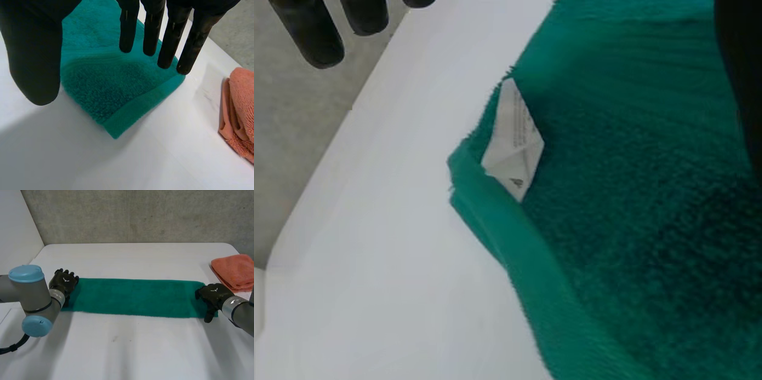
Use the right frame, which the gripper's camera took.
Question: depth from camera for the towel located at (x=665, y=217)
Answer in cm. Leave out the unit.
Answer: 14.8

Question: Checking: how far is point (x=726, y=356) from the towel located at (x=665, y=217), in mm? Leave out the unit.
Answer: 43

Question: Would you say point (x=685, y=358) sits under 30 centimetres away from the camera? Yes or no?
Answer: yes

